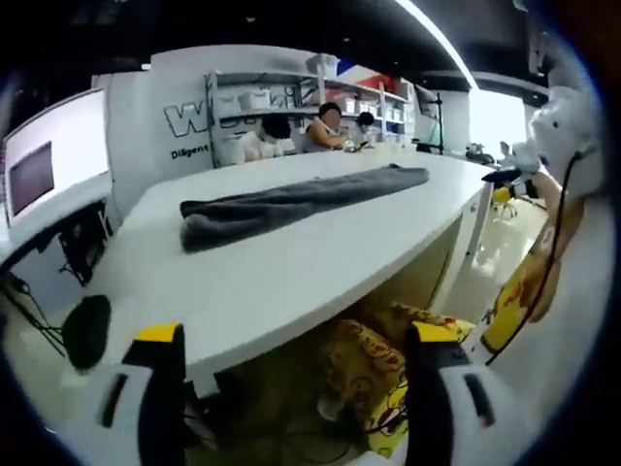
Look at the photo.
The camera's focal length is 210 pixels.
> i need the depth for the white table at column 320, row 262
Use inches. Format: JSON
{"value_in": 8.7}
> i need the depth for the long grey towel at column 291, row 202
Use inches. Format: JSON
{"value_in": 13.7}
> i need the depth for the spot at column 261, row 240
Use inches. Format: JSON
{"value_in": 10.9}
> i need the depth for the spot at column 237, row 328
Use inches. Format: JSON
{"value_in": 5.7}
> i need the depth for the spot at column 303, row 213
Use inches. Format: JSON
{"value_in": 13.3}
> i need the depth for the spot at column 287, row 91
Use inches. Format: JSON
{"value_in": 107.9}
